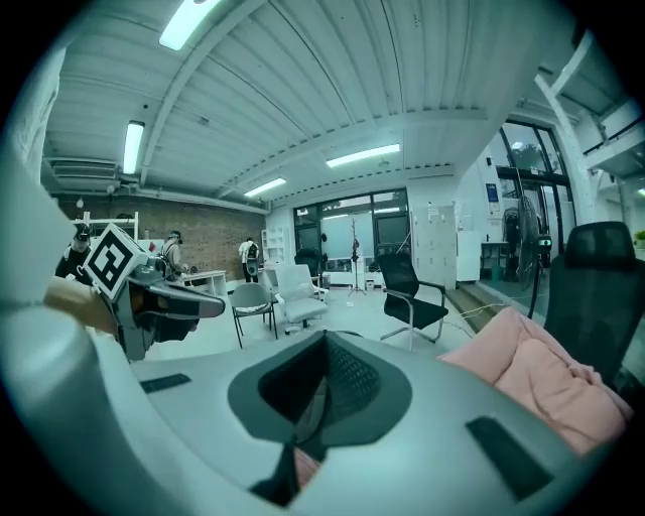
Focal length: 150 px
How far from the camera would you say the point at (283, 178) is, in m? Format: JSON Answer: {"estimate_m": 2.859}
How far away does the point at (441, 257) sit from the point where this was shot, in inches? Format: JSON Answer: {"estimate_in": 108.8}
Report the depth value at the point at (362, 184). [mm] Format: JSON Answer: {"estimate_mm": 3804}
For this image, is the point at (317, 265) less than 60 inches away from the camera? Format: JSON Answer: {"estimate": false}
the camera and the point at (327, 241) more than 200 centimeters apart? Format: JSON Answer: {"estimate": true}
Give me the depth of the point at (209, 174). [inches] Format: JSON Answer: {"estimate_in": 106.1}
